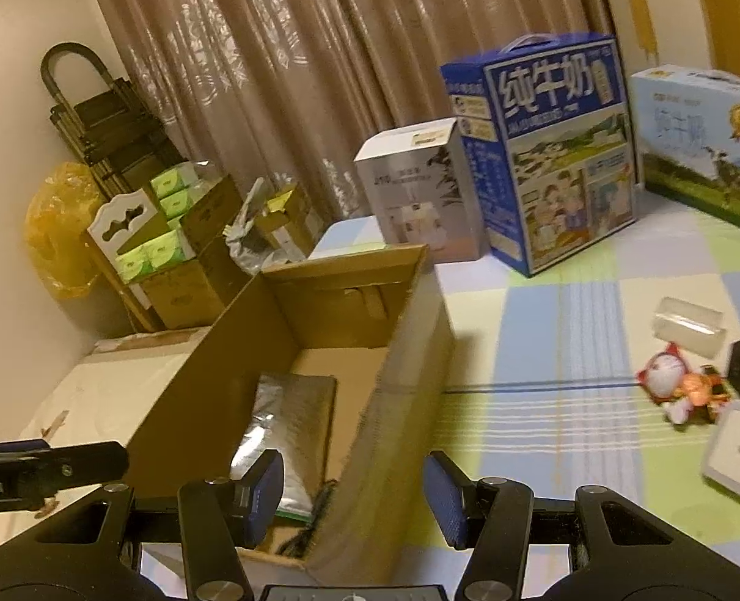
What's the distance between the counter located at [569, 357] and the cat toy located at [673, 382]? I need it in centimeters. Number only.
12.5
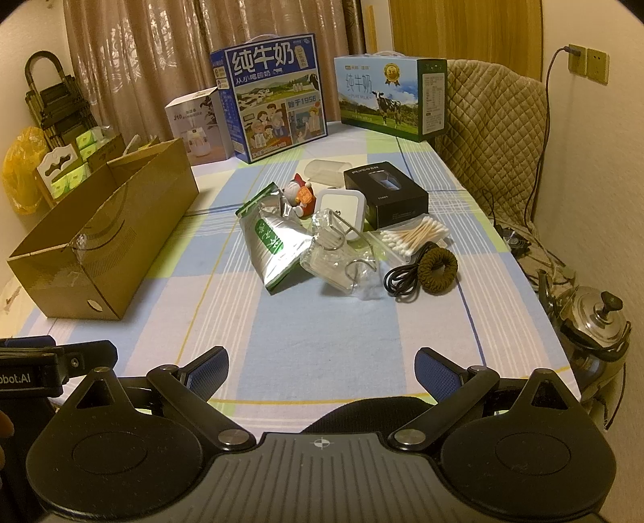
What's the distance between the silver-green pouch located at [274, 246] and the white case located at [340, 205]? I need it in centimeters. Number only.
9.9
